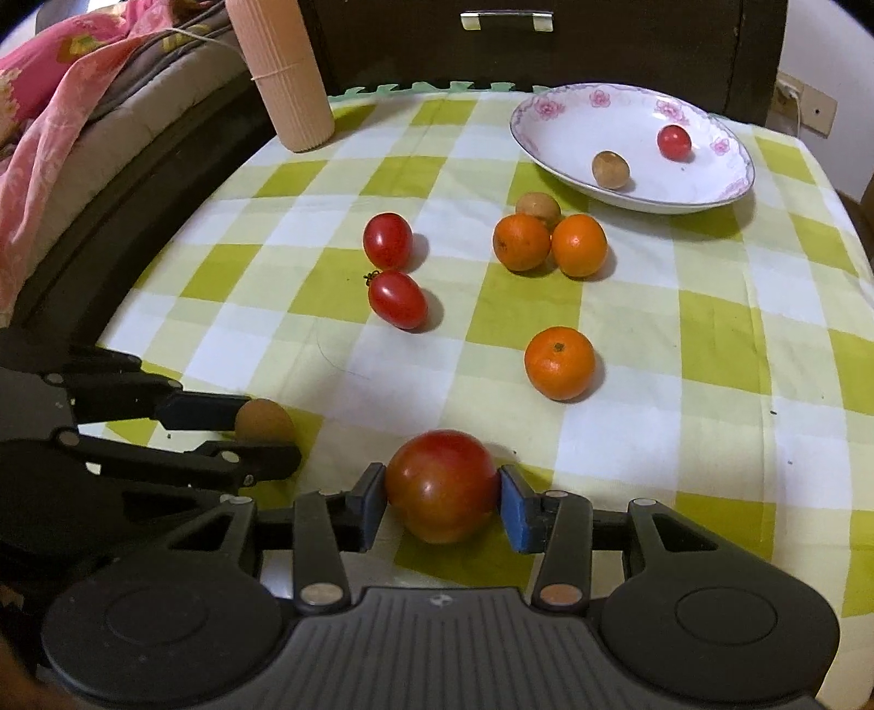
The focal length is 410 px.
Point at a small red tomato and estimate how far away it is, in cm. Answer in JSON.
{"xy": [387, 232], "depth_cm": 22.4}
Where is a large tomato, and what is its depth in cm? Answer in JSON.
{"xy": [441, 479], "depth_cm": 12.3}
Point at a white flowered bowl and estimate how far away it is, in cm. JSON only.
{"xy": [562, 126], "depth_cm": 27.6}
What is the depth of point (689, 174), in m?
0.235
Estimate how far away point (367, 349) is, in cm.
21.6
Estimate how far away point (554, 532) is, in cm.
7.9
